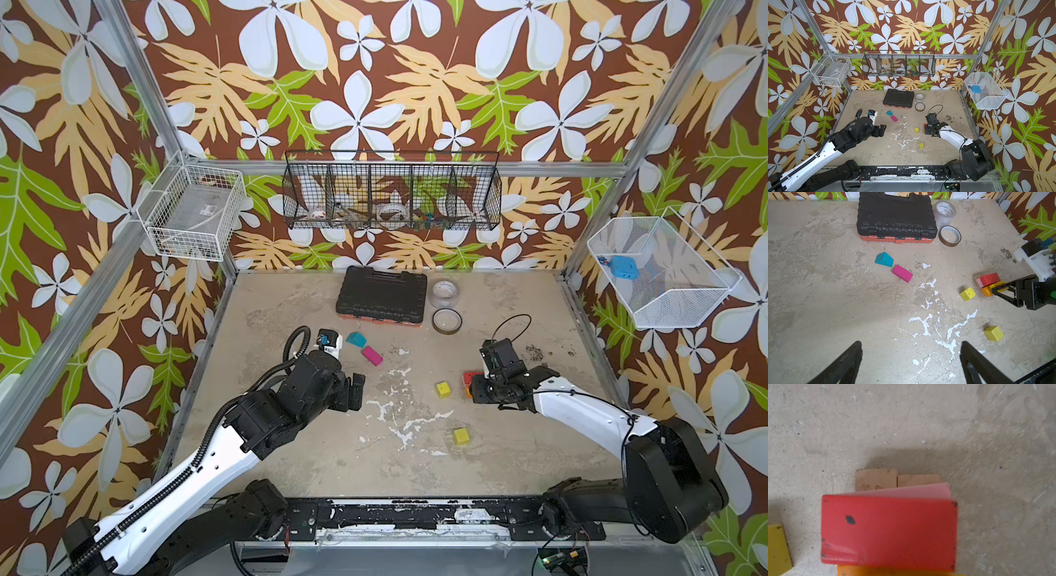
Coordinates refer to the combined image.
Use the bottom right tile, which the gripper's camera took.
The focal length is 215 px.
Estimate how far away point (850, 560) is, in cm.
9.7
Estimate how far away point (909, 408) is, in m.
0.135
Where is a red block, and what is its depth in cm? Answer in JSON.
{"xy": [889, 532], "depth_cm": 9.5}
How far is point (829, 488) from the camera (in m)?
0.140
